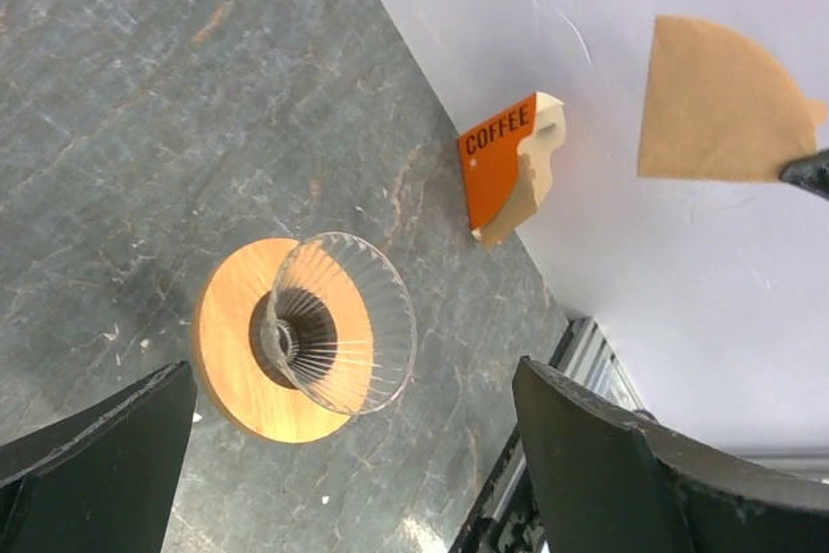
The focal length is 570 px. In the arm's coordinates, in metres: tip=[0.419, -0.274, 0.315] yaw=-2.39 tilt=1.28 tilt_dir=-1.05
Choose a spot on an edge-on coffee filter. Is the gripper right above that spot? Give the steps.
Edge-on coffee filter: pixel (730, 116)
Going straight down, the gripper lands at: (73, 443)
Offset right in the picture: about 0.323 m
Offset up in the picture: about 0.218 m
Picture right, in the arm's axes = (cos(yaw), sin(yaw)) = (cos(-2.39), sin(-2.39)) = (-0.731, -0.683)
Picture up, in the arm's axes = (-sin(yaw), cos(yaw)) = (0.683, -0.731)
Move = offset right * picture right + offset up * picture up = 0.323 * (-0.731, -0.683) + 0.218 * (0.683, -0.731) = (-0.087, -0.380) m
New position = tip + move = (0.419, -0.274) + (-0.087, -0.380) = (0.332, -0.654) m
Distance to move = sqrt((-0.087)^2 + (-0.380)^2) = 0.390 m
Lined up (within 0.02 m)? 0.390 >= 0.02, so no
